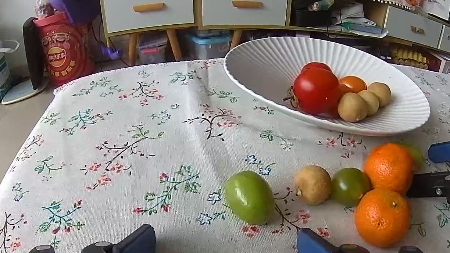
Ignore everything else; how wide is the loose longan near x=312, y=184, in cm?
About 2.5 centimeters across.
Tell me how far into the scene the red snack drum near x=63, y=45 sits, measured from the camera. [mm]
939 millimeters from the camera.
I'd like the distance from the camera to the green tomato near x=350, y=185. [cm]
Roughly 16.2 centimeters from the viewpoint.
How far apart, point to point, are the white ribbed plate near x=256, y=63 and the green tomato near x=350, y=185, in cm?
Close to 16.8 centimeters.
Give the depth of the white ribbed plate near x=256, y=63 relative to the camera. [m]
Maybe 0.270 meters.
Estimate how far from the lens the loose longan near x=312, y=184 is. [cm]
It's about 16.3 centimeters away.
